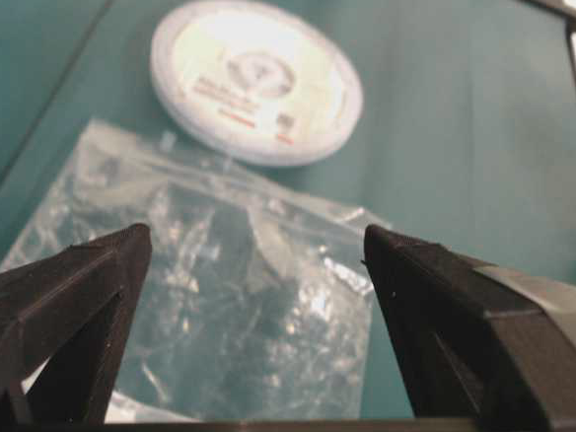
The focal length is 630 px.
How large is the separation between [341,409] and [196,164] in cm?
20.9

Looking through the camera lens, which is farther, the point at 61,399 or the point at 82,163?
the point at 82,163

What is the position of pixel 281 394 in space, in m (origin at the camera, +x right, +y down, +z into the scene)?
(-0.004, 0.111, 0.393)

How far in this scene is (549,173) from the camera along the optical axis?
1.983 ft

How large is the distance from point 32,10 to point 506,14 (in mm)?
535

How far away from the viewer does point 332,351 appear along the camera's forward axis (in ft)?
1.381

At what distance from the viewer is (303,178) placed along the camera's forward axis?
50.4 centimetres

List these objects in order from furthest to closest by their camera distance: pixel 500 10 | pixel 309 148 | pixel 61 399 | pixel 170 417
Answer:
pixel 500 10 → pixel 309 148 → pixel 170 417 → pixel 61 399

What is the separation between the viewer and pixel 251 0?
0.616 meters

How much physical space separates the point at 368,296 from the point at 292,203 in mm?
92

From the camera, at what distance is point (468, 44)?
688mm

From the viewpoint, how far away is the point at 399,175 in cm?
53.9

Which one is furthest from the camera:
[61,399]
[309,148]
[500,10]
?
[500,10]

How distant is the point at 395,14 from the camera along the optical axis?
67.7 centimetres

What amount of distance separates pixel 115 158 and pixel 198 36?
155mm

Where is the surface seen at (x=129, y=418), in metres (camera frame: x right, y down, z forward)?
(-0.090, 0.116, 0.358)

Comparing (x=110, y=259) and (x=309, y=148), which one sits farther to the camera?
(x=309, y=148)

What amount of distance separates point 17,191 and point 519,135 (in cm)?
46.4

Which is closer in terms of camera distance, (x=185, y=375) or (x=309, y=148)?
(x=185, y=375)

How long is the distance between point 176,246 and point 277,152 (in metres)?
0.122

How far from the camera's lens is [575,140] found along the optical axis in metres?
0.649

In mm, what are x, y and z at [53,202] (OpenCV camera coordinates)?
(-158, -9, 423)

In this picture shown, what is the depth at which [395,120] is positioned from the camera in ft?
1.894
